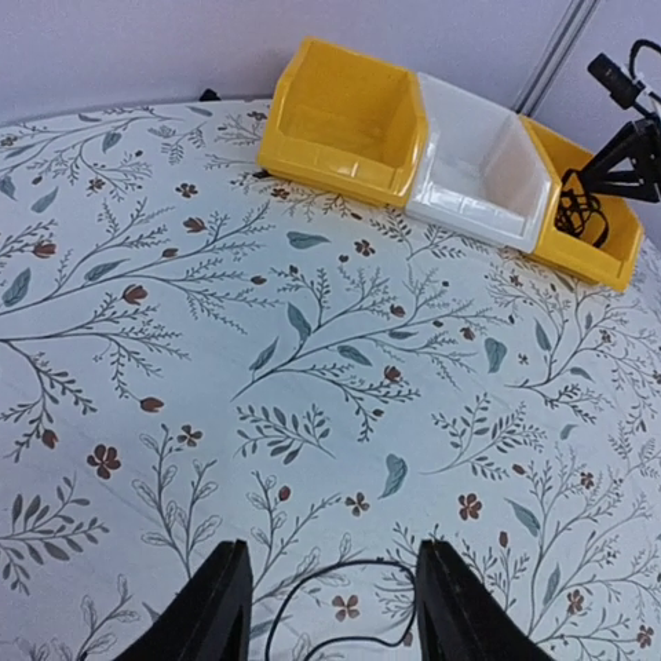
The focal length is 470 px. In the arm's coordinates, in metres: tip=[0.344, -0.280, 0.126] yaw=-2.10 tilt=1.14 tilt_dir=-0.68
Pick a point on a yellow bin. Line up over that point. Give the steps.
Yellow bin: at (344, 131)
Where the gripper would land: (250, 600)
Error right in the picture ≈ 0.048 m
Error up in the picture ≈ 0.417 m
Picture right, in the arm's axes = (cos(yaw), sin(yaw)) = (cos(-2.10), sin(-2.10)) = (-0.505, -0.863)
Picture up, in the arm's axes = (-sin(yaw), cos(yaw)) = (0.863, -0.505)
Move = error right × picture right + error up × picture up = 0.048 × (-0.505, -0.863) + 0.417 × (0.863, -0.505) = (0.336, -0.252) m
Target = tip + move = (0.344, -0.280) + (0.336, -0.252) = (0.680, -0.532) m
Length of the move = √(0.336² + (-0.252)²) = 0.420 m
Lined up before the move (within 0.02 m)? 0.420 ≥ 0.02, so no
